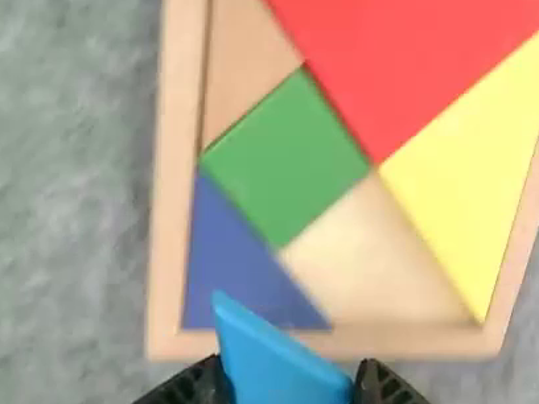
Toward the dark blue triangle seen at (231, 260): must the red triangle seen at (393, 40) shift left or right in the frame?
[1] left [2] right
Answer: [1]
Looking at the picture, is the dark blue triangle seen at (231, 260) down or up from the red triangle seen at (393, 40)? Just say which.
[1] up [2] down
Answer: [2]
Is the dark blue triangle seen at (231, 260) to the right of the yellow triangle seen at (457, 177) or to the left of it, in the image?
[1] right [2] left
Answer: [2]
